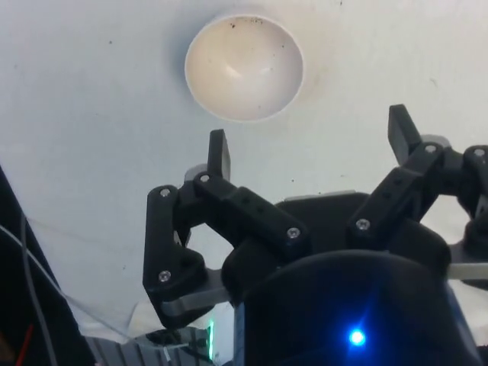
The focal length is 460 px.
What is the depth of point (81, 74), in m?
0.525
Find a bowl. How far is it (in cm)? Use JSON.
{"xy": [244, 66], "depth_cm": 50.3}
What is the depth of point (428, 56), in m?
0.501
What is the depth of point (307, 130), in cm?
57.2
